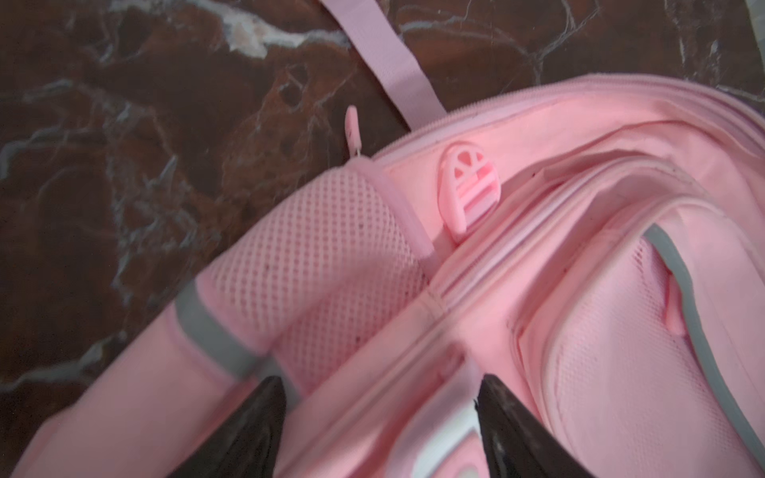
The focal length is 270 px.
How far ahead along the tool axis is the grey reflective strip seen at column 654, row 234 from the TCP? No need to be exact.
5 cm
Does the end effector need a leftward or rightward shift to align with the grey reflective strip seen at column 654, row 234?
Right
